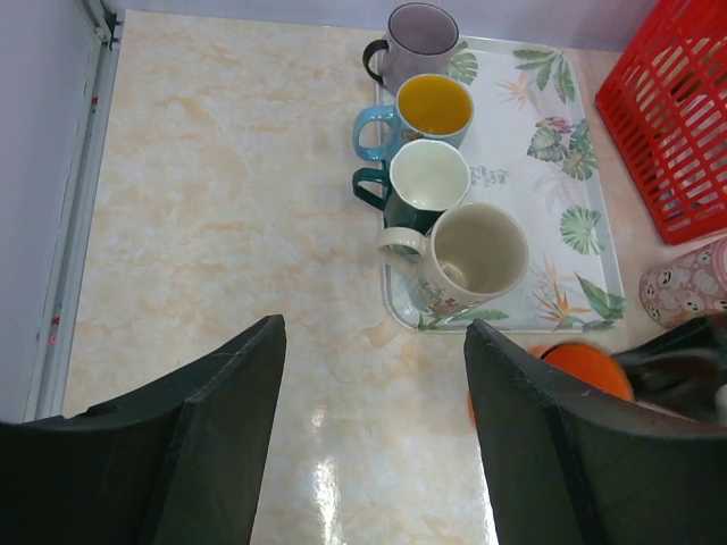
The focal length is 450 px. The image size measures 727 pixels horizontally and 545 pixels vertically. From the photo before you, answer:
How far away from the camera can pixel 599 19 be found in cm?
67.3

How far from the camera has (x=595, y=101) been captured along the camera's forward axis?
26.20 inches

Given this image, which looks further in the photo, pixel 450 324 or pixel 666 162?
pixel 666 162

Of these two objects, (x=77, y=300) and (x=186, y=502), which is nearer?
(x=186, y=502)

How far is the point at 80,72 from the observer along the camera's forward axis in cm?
58.1

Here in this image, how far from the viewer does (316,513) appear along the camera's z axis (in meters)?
0.44

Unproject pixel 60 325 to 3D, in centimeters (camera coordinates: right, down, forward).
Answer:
(-33.8, 5.7, 48.1)

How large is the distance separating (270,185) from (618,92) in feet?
1.64

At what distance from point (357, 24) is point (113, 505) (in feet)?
2.35

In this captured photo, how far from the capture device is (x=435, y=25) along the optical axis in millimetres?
568

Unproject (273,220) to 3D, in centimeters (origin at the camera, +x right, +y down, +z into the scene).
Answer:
(-11.6, -6.3, 53.5)

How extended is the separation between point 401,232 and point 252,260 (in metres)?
0.20

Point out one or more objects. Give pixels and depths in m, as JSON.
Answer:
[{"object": "leaf-patterned tray", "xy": [534, 126], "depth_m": 0.635}]

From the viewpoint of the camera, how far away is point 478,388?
0.13m

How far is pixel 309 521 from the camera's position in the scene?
17.19 inches

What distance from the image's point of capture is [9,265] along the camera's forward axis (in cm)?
44.9

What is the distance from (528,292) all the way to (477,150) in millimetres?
205

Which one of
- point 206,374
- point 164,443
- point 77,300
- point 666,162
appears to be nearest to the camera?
point 164,443
